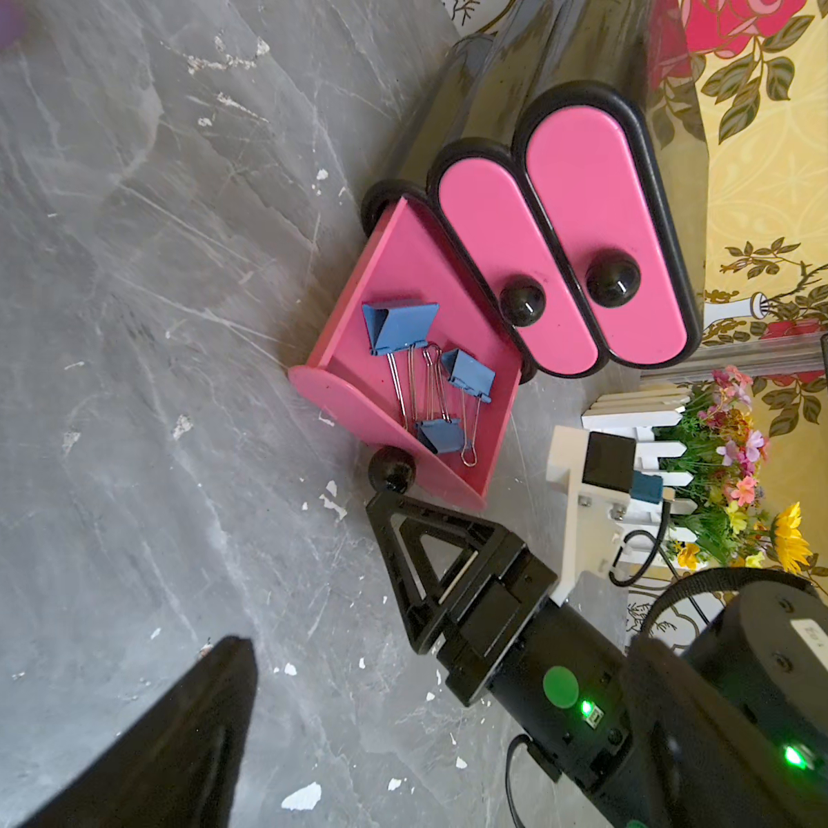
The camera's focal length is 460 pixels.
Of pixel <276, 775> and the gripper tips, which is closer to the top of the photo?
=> The gripper tips.
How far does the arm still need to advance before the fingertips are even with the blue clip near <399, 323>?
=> 0.232 m.
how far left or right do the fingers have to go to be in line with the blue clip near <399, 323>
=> Left by 0.021 m.
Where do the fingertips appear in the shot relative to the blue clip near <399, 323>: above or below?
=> Below.
